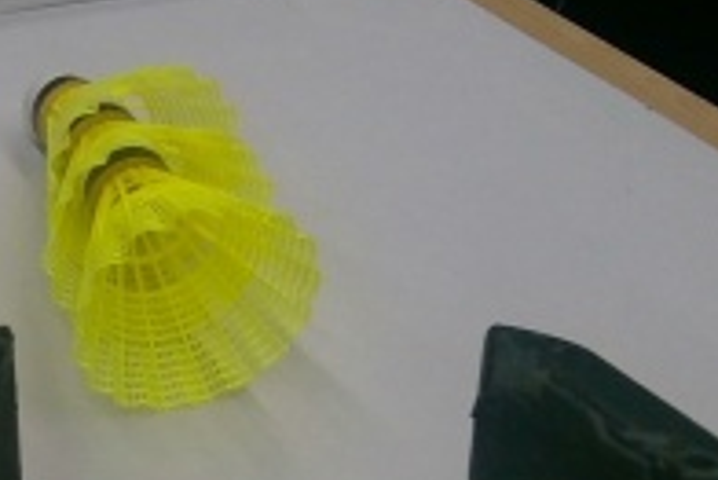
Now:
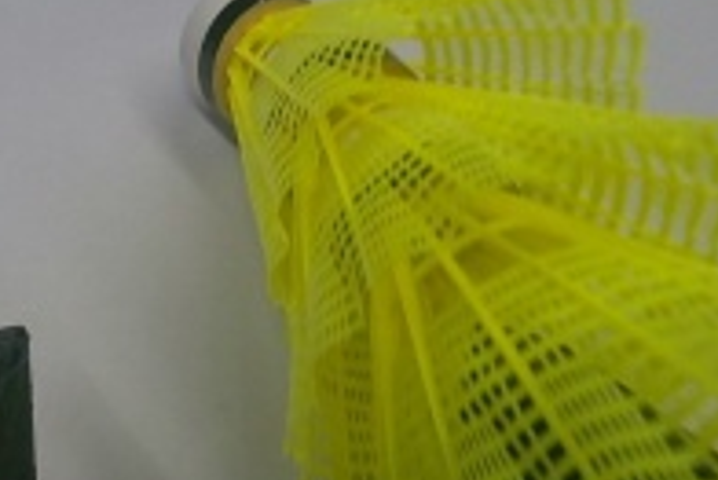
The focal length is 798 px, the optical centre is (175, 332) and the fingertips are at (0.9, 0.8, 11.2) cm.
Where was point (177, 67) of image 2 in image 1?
[19, 117]
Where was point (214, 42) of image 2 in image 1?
[39, 103]
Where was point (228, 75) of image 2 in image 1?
[47, 120]
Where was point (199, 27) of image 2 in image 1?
[32, 96]
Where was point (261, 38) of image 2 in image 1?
[64, 100]
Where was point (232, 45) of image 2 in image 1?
[49, 104]
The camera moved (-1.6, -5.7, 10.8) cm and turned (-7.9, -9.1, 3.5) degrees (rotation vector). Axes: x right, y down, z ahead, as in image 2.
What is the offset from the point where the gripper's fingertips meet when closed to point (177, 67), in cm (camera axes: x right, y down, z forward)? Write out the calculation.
In image 1: (19, 117)
Lens distortion: small
Without the rotation = (19, 117) rotated by (7.9, 9.1, -3.5) degrees = (127, 6)
Shift in y = 6 - 67 = -61 px
Pixels from centre = 6 - 332 = -326 px
Depth = (focal length * move down - pixels from centre * move ahead) / shift = (798 * (-5.7) - (-326) * 10.8) / (-61) = (-4548.6 - (-3520.8)) / (-61) = -1027.8 / (-61) = 16.8 cm
Right of the camera = (x - centre x) * depth / focal length = (177 - 175) * 16.8 / 798 = 0.0 cm
Down from the camera = (y - centre y) * depth / focal length = (67 - 332) * 16.8 / 798 = -5.6 cm
From the fingertips = (right, down, depth) - fingertips = (0.0, -5.6, 16.8) - (0.9, 0.8, 11.2) = (-0.9, -6.4, 5.6) cm
Between the fingers? no
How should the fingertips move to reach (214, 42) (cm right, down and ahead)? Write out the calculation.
In image 1: (39, 103)
Lens distortion: small
Without the rotation = (39, 103) rotated by (7.9, 9.1, -3.5) degrees = (146, -12)
Shift in x = 146 - 214 = -68 px
Pixels from centre = 146 - 175 = -29 px
Depth = (focal length * move right - pixels from centre * move ahead) / shift = (798 * (-1.6) - (-29) * 10.8) / (-68) = (-1276.8 - (-313.2)) / (-68) = -963.6 / (-68) = 14.2 cm
Right of the camera = (x - centre x) * depth / focal length = (214 - 175) * 14.2 / 798 = 0.7 cm
Down from the camera = (y - centre y) * depth / focal length = (42 - 332) * 14.2 / 798 = -5.2 cm
From the fingertips = (right, down, depth) - fingertips = (0.7, -5.2, 14.2) - (0.9, 0.8, 11.2) = (-0.2, -6.0, 3.0) cm
Between the fingers? no
